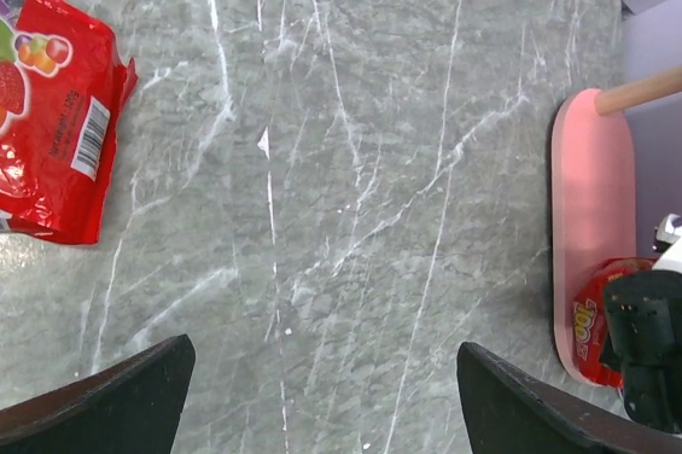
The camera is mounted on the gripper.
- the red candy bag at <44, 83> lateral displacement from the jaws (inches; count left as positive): 6.4
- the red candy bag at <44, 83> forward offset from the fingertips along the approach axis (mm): 174
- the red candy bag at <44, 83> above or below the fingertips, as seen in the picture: above
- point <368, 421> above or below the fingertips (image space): below
